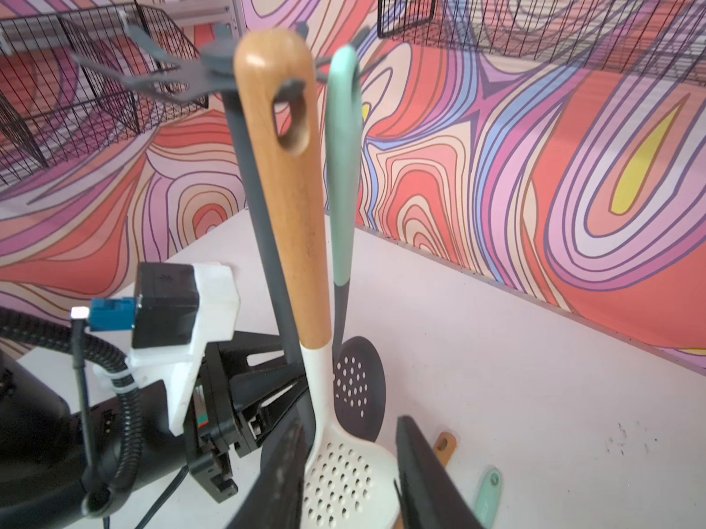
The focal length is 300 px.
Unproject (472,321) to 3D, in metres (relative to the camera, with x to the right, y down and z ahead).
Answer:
(0.212, 0.094, 0.532)

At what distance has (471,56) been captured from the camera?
1.493 ft

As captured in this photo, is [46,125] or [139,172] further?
[139,172]

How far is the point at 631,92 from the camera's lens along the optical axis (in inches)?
15.15

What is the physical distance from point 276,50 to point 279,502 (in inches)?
3.89

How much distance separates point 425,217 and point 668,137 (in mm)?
364

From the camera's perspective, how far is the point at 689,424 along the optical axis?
42.2 centimetres

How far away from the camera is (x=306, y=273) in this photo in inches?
4.65

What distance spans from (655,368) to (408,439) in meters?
0.619

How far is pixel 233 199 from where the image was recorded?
0.789m

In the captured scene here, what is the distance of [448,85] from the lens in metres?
0.493

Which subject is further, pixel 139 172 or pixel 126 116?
pixel 139 172

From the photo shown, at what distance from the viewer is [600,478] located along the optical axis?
14.79 inches

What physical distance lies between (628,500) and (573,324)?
0.796ft

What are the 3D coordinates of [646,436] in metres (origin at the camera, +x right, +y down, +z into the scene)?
(0.401, 0.219, 0.410)

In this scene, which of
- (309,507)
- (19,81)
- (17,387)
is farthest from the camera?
(19,81)

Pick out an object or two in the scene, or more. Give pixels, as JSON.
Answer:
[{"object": "mint handle", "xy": [344, 182]}]

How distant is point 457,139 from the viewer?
0.529m
